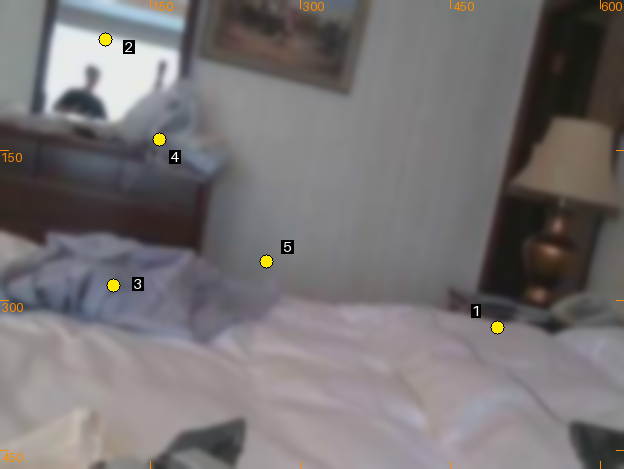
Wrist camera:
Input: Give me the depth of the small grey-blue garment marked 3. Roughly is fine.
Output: Approximately 1.2 metres
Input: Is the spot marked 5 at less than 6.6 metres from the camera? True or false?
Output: True
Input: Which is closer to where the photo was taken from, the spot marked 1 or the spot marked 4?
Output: The spot marked 1
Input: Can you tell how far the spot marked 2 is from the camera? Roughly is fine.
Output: Approximately 3.6 metres
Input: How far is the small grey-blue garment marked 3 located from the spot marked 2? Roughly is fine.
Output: Approximately 2.7 metres
